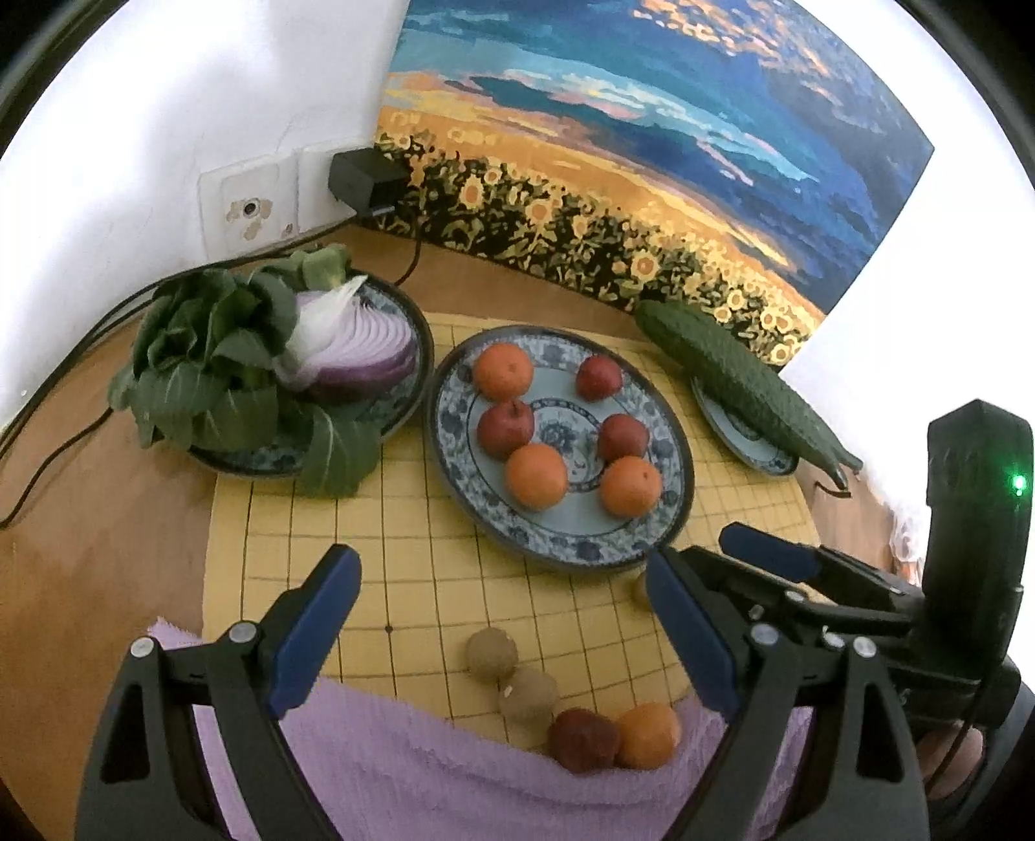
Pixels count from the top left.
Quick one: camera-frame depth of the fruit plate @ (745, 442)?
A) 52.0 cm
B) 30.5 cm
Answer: B
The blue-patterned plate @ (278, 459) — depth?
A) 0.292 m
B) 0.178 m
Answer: B
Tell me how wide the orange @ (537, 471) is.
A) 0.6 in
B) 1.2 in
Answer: B
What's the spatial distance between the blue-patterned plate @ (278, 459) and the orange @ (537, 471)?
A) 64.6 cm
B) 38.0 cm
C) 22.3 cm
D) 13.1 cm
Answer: D
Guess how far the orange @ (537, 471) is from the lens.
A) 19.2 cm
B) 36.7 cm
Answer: A
